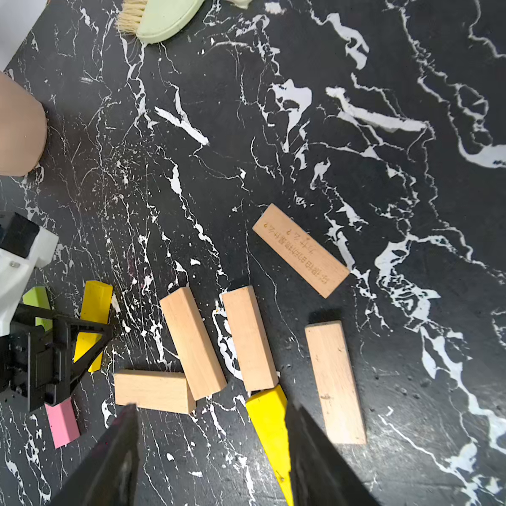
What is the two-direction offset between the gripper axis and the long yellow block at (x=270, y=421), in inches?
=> Shift 1.6 in right and 4.5 in down.
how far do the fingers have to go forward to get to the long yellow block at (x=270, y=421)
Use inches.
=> About 3.1 in along the axis.
